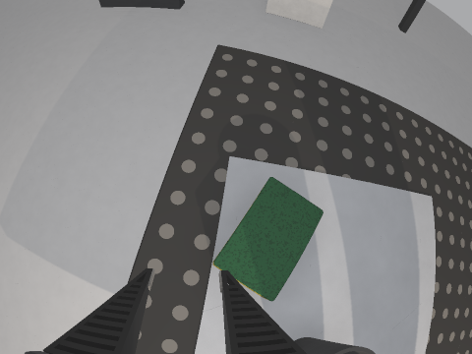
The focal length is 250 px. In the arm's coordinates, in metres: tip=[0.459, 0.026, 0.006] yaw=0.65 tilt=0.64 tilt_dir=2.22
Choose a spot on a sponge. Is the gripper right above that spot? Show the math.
Sponge: pixel (269, 239)
Spot straight below the gripper: (191, 271)
Offset right in the picture ≈ 0.066 m
Offset up in the picture ≈ 0.026 m
Picture right, in the arm's axes = (cos(yaw), sin(yaw)) = (cos(0.65), sin(0.65)) = (0.796, 0.605)
Picture up, in the arm's axes = (-sin(yaw), cos(yaw)) = (-0.605, 0.796)
Move = offset right × picture right + offset up × picture up = 0.066 × (0.796, 0.605) + 0.026 × (-0.605, 0.796) = (0.037, 0.061) m
Target = tip + move = (0.459, 0.026) + (0.037, 0.061) = (0.496, 0.087) m
Distance to move = √(0.037² + 0.061²) = 0.071 m
Lined up (within 0.02 m)? 0.071 ≥ 0.02, so no
